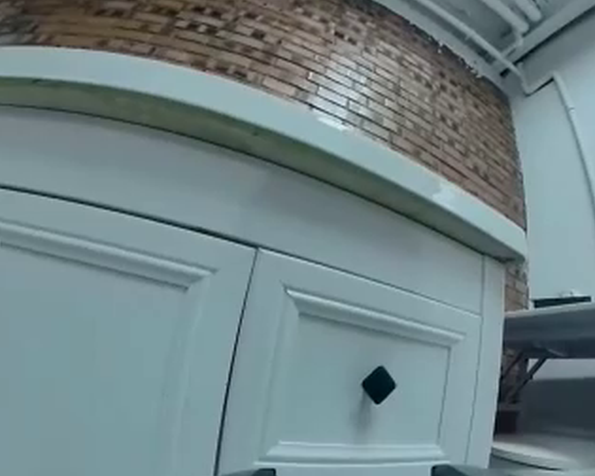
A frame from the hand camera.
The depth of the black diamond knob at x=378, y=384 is 233 mm.
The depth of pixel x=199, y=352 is 219 mm.
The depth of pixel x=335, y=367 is 244 mm.
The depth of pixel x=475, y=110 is 1178 mm.
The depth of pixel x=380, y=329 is 267 mm.
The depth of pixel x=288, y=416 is 217 mm.
